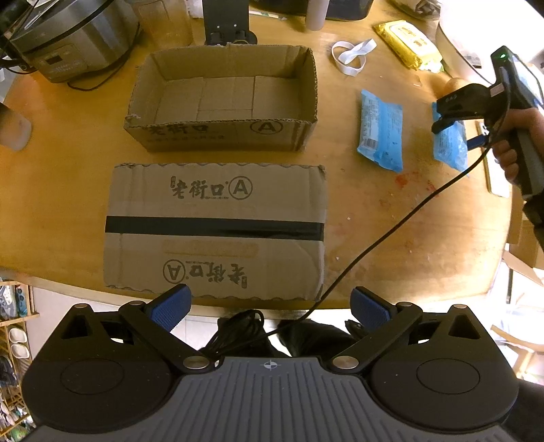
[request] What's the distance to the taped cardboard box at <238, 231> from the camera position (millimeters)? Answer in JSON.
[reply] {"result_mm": 229}
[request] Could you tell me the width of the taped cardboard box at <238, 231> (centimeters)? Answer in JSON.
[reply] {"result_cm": 12.5}
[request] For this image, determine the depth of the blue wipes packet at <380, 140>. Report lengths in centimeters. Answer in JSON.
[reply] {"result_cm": 31.1}
